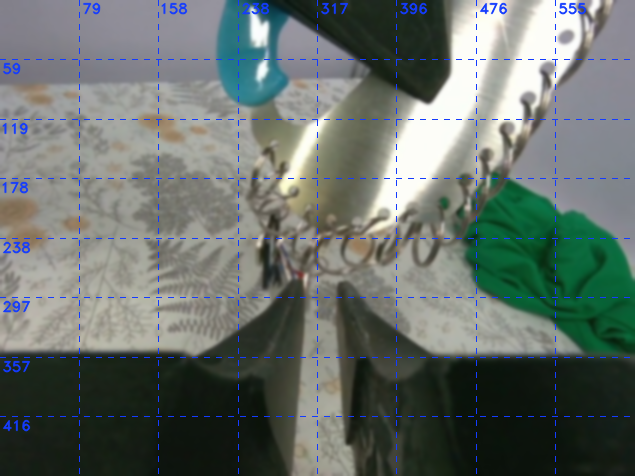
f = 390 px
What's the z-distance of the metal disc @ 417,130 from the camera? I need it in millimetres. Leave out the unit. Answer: 122
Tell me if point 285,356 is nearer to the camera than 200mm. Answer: Yes
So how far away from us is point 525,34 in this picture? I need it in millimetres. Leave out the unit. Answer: 112
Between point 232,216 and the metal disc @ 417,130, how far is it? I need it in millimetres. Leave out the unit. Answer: 309
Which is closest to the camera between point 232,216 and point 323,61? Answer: point 232,216
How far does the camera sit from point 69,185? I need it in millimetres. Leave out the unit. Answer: 383
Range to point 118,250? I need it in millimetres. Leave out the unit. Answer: 339
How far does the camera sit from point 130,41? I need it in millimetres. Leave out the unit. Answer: 573
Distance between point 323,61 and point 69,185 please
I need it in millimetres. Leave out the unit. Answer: 575
